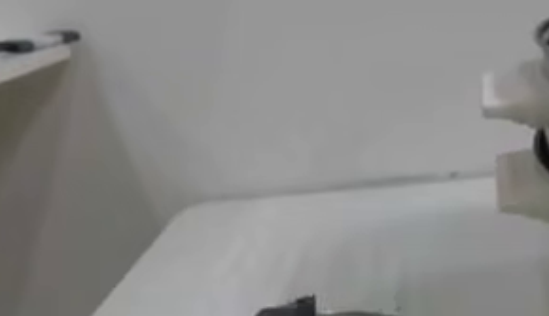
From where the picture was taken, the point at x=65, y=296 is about 89 centimeters away.
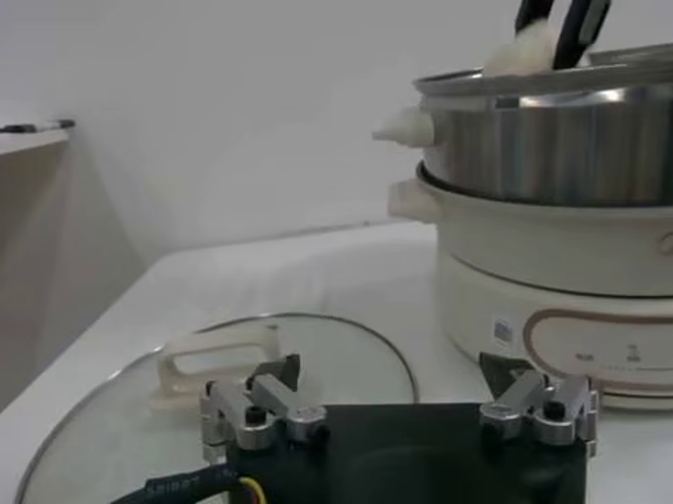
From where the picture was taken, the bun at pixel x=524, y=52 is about 30 centimeters away.
